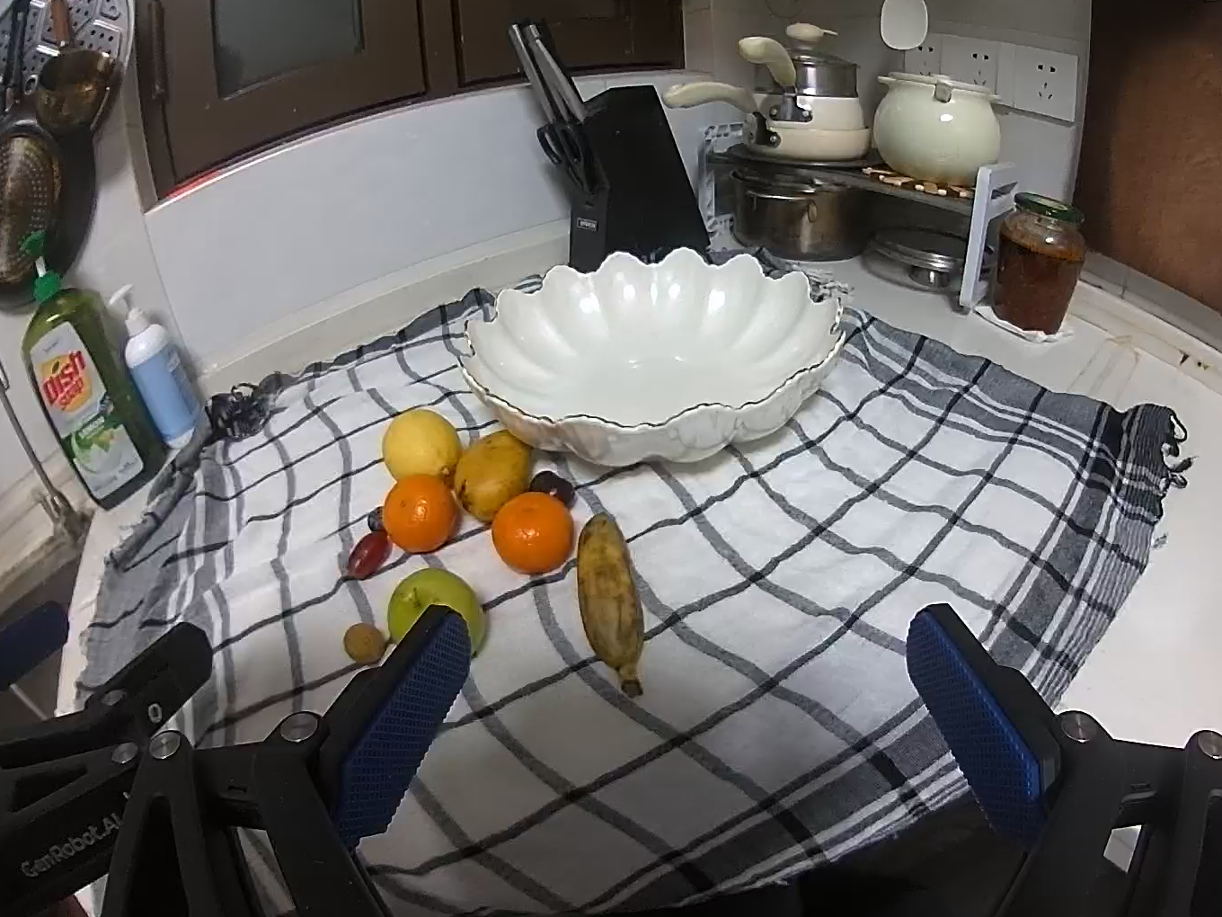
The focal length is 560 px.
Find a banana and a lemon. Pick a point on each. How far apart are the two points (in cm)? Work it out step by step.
Banana: at (612, 616), depth ≈ 24.9 cm
Lemon: at (421, 441), depth ≈ 32.6 cm
Gap across the image ≈ 15.8 cm
Depth gap = 32.6 - 24.9 = 7.7 cm
Distance = √(gap across the image² + depth gap²) = √(15.8² + 7.7²) = 17.6 cm
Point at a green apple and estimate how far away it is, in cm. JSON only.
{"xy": [427, 587], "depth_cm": 23.7}
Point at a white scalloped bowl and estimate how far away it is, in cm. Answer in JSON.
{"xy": [632, 360], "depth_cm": 47.3}
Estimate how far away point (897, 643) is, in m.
0.253
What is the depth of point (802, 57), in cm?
54.9
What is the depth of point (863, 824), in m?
0.207
